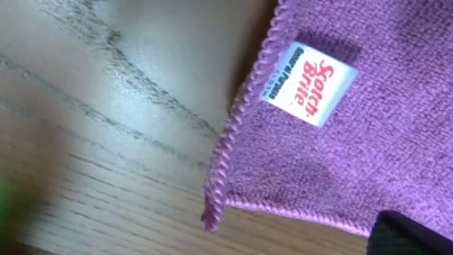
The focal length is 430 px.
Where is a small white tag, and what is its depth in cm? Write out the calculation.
Position in the image: (312, 77)
Endpoints: (276, 68), (339, 100)
Span in pixels = √((339 - 276)² + (100 - 68)²) = 71 px
Actual span ≈ 2.1 cm
Depth = focal length × actual span / span in pixels = 430 × 2.1 / 71 = 12.7 cm
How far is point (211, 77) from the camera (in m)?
0.139
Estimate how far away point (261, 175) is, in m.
0.145
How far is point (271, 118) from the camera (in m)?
0.137
